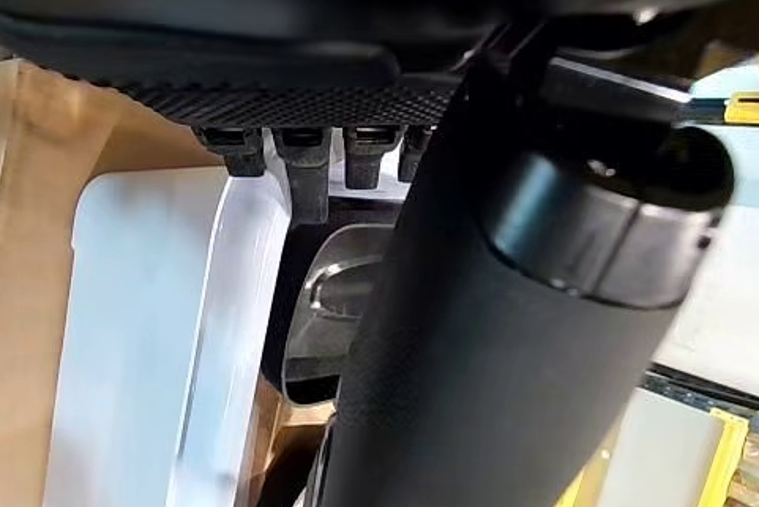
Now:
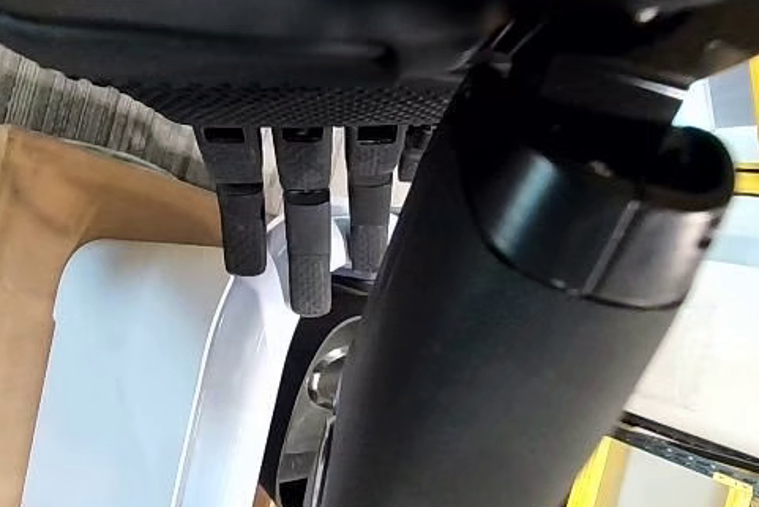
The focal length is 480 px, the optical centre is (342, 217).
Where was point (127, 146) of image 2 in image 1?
hidden
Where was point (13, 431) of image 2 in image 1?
[42, 352]
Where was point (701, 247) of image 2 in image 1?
on the gripper
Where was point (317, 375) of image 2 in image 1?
[319, 287]
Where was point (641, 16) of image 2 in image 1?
on the gripper
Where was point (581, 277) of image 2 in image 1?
on the gripper
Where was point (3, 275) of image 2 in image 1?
[23, 206]
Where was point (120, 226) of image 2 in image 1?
[130, 161]
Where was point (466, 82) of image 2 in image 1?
on the gripper
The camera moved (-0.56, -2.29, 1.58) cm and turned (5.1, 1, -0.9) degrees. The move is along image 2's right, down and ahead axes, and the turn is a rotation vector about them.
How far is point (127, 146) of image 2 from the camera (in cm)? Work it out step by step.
In image 1: hidden, so can't triangulate
Depth by eye ≈ 58.1 cm
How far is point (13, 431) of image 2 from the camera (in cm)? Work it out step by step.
In image 1: (42, 352)
Lens distortion: small
Corrected for the turn = (42, 352) rotated by (-5.1, -1, 0.9) degrees = (19, 396)
Shift in y = 396 - 431 = -35 px
Pixels from centre = 396 - 217 = 179 px
Depth = (focal length * move down - pixels from centre * move ahead) / shift = (480 * (-2.29) - 179 * 1.58) / (-35) = (-1099.2 - 282.82) / (-35) = -1382.02 / (-35) = 39.5 cm
